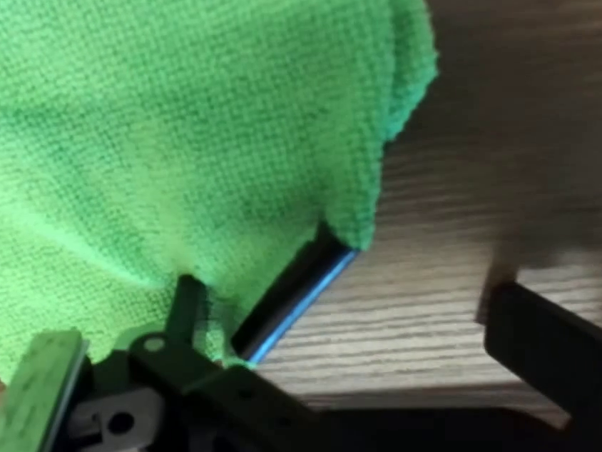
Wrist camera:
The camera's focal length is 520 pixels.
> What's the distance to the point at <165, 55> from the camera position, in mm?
124 mm
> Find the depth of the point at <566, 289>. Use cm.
15.3 cm
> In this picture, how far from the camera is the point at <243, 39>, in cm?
12.3 cm
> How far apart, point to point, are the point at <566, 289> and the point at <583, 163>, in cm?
3.8 cm
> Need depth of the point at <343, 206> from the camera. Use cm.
13.5 cm
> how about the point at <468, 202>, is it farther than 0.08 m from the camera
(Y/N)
Y
